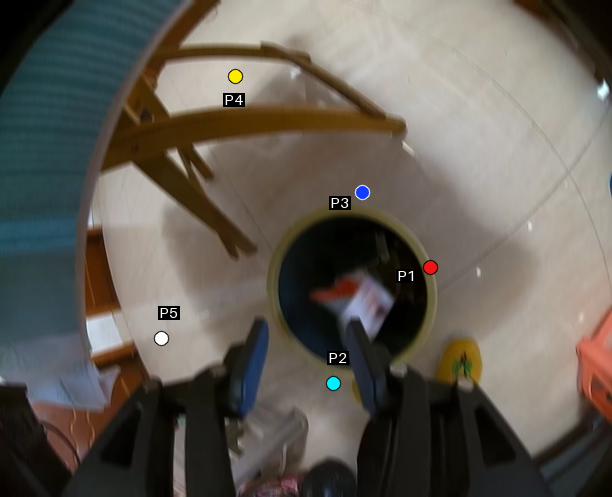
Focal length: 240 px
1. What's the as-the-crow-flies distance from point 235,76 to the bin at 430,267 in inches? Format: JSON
{"answer_in": 36.3}
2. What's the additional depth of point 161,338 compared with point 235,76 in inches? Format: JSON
{"answer_in": 16.5}
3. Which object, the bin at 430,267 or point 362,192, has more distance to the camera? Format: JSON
{"answer": "point 362,192"}
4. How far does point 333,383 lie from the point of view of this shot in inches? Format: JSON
{"answer_in": 23.7}
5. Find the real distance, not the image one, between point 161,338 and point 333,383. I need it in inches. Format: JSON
{"answer_in": 39.3}
